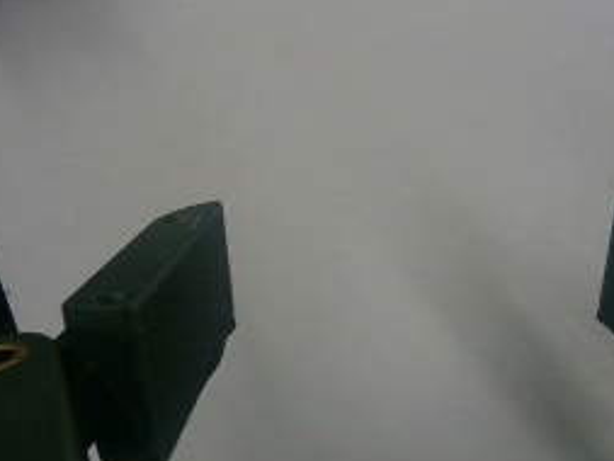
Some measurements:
Looking at this photo, what's the depth of pixel (297, 260)? Report lengths in millimeters. A rough figure will do. Return JSON.
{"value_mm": 179}
Looking at this photo, what's the depth of pixel (207, 452)? Report lengths in millimeters. A rough figure will do. Return JSON.
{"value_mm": 162}
Looking at this photo, what's the depth of pixel (246, 178)? Report lengths in millimeters. A rough figure will do. Return JSON.
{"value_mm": 204}
Looking at this photo, what's the depth of pixel (18, 316)? Report lengths in millimeters. A rough figure will do. Return JSON.
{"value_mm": 220}
